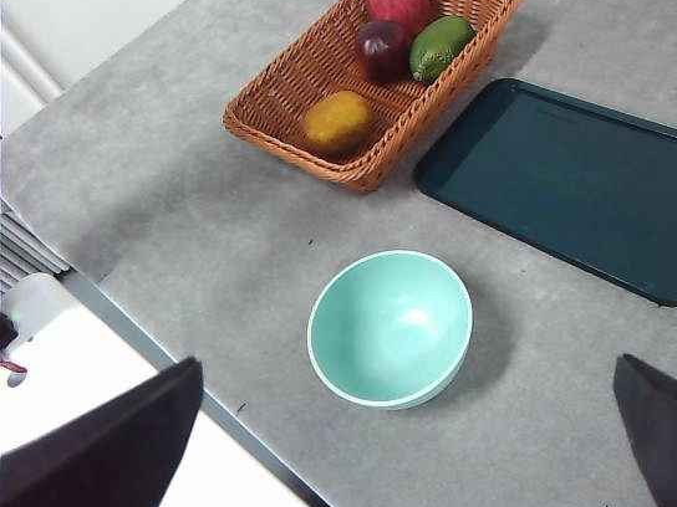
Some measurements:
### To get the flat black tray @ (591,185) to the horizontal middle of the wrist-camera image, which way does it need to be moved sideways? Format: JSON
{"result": "left"}

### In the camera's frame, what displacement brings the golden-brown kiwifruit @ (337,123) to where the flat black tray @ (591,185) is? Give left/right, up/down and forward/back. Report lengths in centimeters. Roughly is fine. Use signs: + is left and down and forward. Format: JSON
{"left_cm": -22, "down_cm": 6, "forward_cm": -5}

